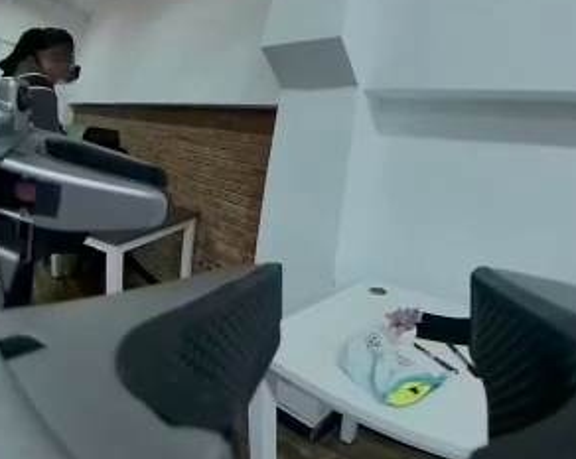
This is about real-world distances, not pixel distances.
range pixel (421,184) to pixel (401,190): 8.3 cm.
depth of pixel (472,107): 85.1 cm.
measured distance pixel (186,335) to pixel (472,107): 111.2 cm.
